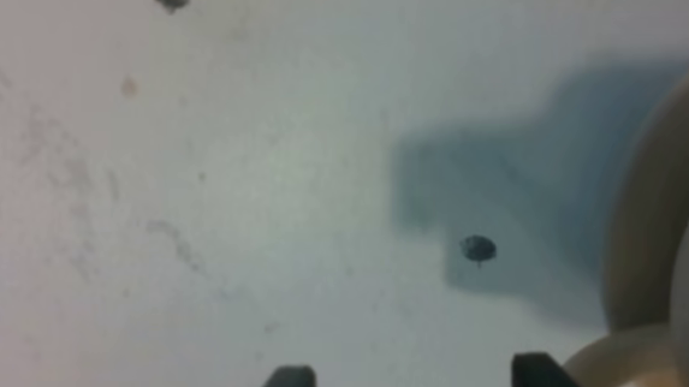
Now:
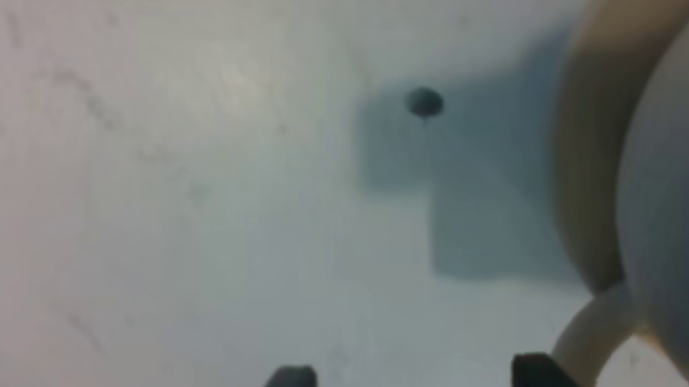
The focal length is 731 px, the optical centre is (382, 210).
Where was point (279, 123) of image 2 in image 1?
[348, 265]
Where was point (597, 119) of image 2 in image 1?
[644, 262]
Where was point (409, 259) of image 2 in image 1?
out of view
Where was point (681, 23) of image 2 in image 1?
out of view
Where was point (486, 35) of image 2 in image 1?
[536, 187]
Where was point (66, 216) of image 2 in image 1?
[152, 350]
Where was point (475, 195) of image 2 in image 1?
[531, 330]
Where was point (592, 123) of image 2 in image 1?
[639, 266]
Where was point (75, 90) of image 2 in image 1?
[166, 238]
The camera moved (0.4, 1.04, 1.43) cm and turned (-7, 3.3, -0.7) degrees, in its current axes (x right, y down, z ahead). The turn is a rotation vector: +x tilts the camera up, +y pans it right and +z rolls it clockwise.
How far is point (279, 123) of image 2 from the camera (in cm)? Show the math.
Same point in image 1: (348, 265)
Lens distortion: small
Corrected for the turn = (348, 265) rotated by (7, -3.3, 0.7) degrees = (306, 175)
Parallax in y = 175 - 123 = 52 px
Pixels from centre = 175 - 210 = -35 px
Depth = (focal length * move down - pixels from centre * move ahead) / parallax = (731 * 1.04 - (-35) * 1.43) / 52 = (760.24 - (-50.05)) / 52 = 810.29 / 52 = 15.6 cm
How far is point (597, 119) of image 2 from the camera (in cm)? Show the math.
Same point in image 1: (644, 262)
Lens distortion: small
Corrected for the turn = (644, 262) rotated by (7, -3.3, 0.7) degrees = (597, 175)
Parallax in y = 175 - 119 = 56 px
Pixels from centre = 175 - 210 = -35 px
Depth = (focal length * move down - pixels from centre * move ahead) / parallax = (731 * 1.04 - (-35) * 1.43) / 56 = (760.24 - (-50.05)) / 56 = 810.29 / 56 = 14.5 cm
